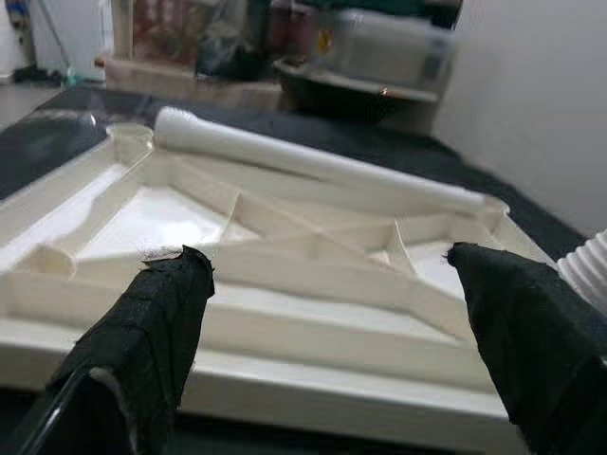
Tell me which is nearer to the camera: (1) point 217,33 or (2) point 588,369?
(2) point 588,369

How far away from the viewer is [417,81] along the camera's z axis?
0.936m

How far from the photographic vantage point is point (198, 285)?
92 mm

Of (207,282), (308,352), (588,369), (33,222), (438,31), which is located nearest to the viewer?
(588,369)

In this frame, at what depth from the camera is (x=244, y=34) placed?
1.074 metres

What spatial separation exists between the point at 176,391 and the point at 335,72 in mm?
926

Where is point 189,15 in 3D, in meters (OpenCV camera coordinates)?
(-0.316, -0.580, 1.036)

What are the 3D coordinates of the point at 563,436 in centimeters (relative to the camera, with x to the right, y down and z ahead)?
(4.4, 3.5, 6.5)

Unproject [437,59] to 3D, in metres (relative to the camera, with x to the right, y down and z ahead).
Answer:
(0.318, -0.407, 0.916)

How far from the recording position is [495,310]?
8.4 centimetres

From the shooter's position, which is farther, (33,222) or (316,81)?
(316,81)

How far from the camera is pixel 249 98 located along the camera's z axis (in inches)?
43.94

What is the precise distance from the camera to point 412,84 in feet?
3.069

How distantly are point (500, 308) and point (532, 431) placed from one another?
23mm

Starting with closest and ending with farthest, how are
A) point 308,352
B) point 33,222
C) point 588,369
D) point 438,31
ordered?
point 588,369 < point 308,352 < point 33,222 < point 438,31

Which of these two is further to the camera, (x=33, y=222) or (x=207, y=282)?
(x=33, y=222)

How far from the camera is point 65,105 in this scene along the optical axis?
57.1 centimetres

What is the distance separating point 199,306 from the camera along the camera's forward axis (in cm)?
9.2

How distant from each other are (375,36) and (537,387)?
93.2cm

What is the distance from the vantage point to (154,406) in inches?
2.74

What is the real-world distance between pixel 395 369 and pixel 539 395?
4.89 inches

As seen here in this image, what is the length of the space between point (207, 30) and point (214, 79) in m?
0.128
